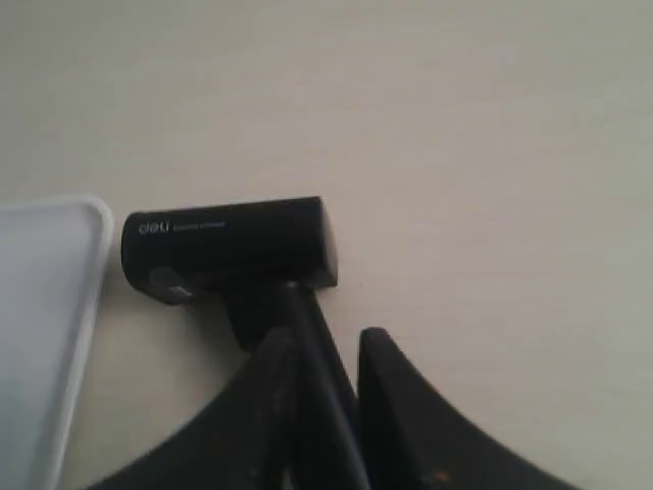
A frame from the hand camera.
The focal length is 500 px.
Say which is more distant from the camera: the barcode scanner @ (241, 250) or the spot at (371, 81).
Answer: The farther one is the spot at (371, 81).
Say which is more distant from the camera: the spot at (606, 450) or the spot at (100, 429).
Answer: The farther one is the spot at (100, 429).
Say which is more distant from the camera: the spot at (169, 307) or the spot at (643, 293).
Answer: The farther one is the spot at (169, 307).
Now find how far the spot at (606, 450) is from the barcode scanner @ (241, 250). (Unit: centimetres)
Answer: About 17.8 centimetres.
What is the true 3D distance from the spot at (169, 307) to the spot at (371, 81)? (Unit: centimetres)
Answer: It comes to 19.4 centimetres.
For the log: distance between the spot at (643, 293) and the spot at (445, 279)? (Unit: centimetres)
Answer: Best guess: 9.2 centimetres.
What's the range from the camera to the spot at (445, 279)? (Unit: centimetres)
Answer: The camera is 26.4 centimetres from the spot at (445, 279).
